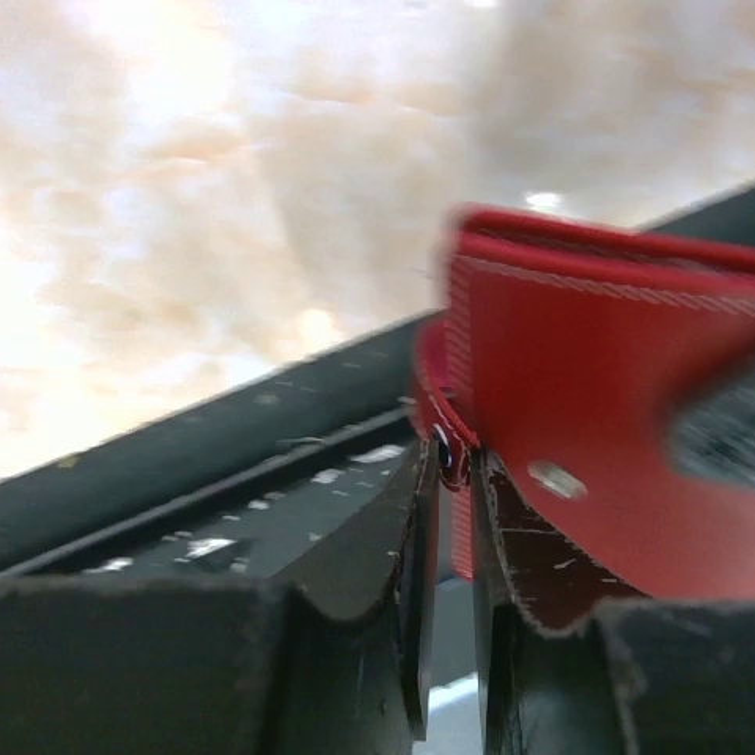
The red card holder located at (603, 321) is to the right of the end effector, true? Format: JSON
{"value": true}
